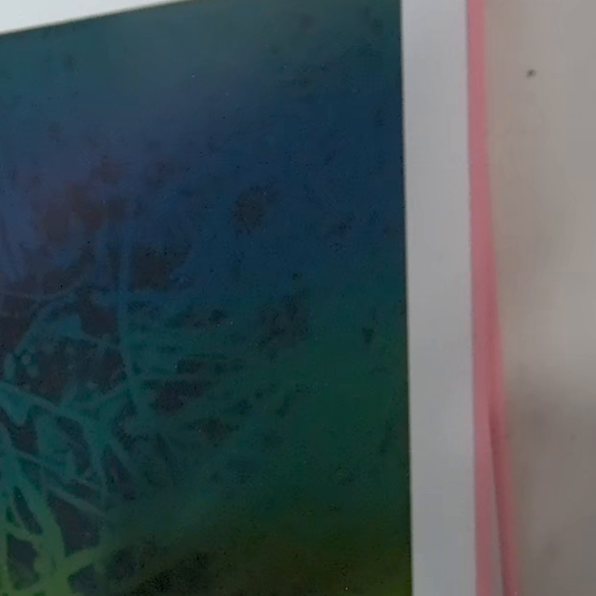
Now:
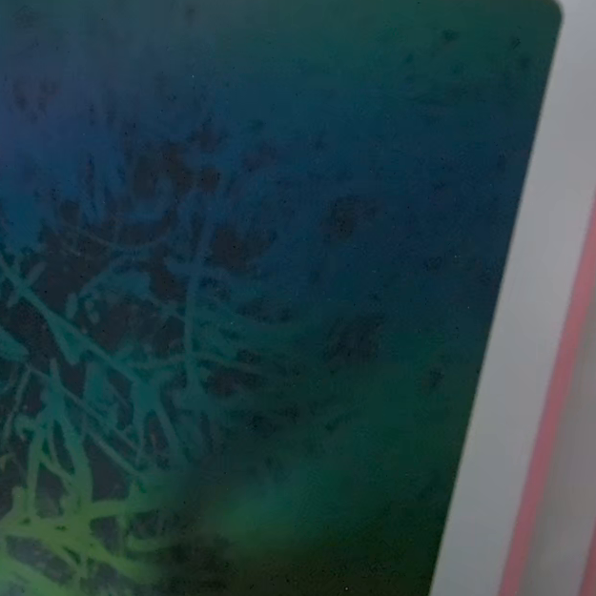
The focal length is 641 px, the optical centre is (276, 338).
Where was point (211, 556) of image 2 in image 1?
moved
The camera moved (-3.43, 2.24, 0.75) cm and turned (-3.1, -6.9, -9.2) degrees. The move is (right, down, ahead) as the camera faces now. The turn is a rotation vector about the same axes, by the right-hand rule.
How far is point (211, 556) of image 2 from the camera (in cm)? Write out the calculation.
In image 1: it moved, so can't triangulate
Depth by eye ≈ 10.6 cm
